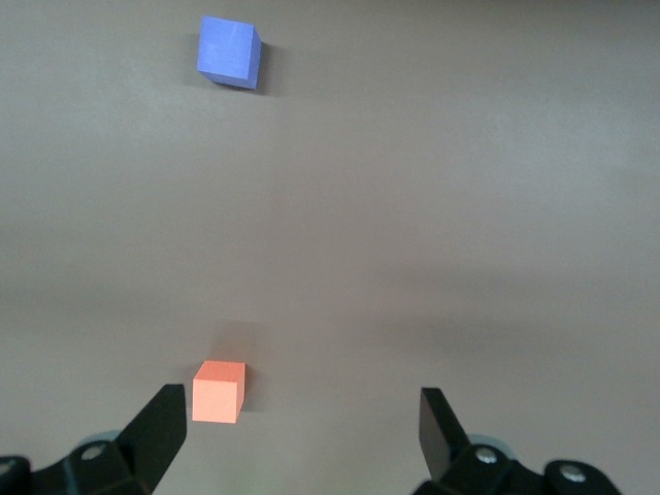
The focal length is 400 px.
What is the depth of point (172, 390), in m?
0.145
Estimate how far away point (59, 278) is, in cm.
56.4
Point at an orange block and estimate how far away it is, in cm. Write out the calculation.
Pixel: (219, 391)
Endpoints: (216, 422), (220, 361)
Span in the image = √((220 − 216)² + (422 − 361)²) = 61 px
Real span ≈ 8.4 cm
Depth = focal length × real span / span in the image = 400 × 8.4 / 61 = 55.1 cm
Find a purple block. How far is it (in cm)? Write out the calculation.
Pixel: (227, 53)
Endpoints: (224, 85), (234, 20)
Span in the image = √((234 − 224)² + (85 − 20)²) = 66 px
Real span ≈ 7.3 cm
Depth = focal length × real span / span in the image = 400 × 7.3 / 66 = 44.2 cm
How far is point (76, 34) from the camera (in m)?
0.503
